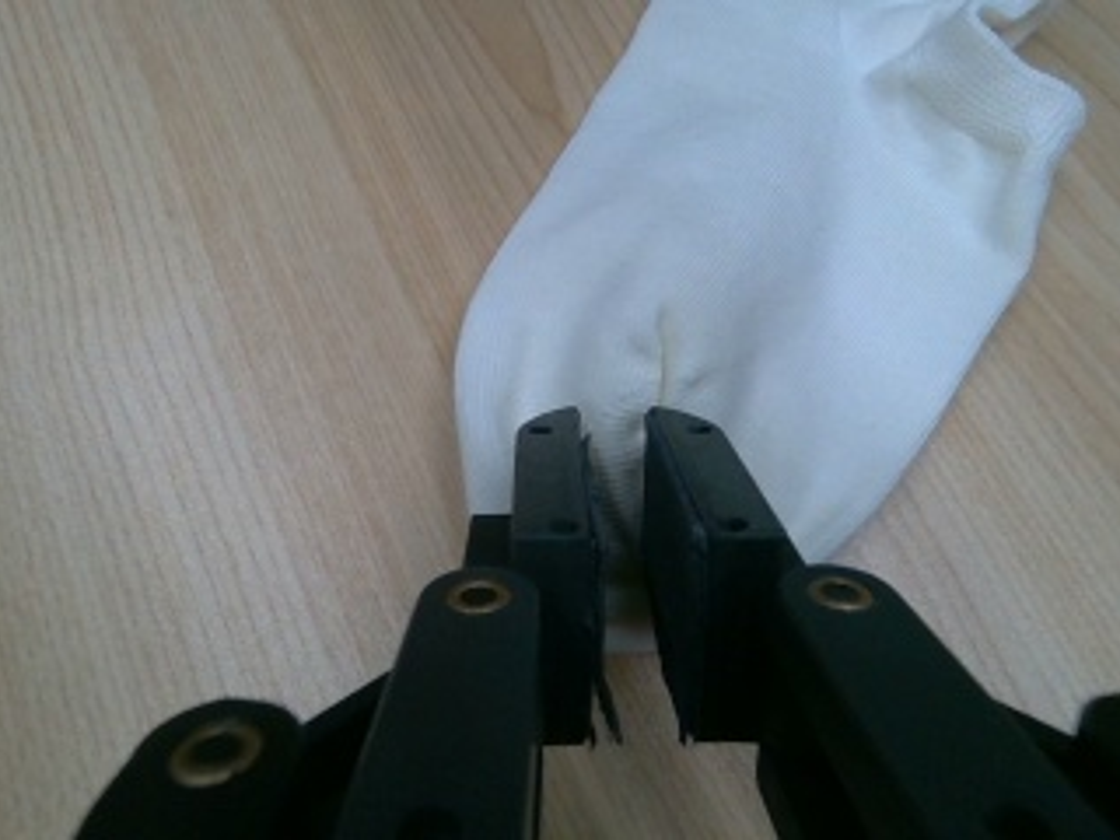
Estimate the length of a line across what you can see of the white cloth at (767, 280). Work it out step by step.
Actual size ~ 7.6 cm
Edges: (565, 156), (950, 392)
Size in pixels = sqrt((950 - 565)**2 + (392 - 156)**2) = 452 px
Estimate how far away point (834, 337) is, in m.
0.112
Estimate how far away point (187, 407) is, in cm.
11.6
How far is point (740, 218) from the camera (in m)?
0.115
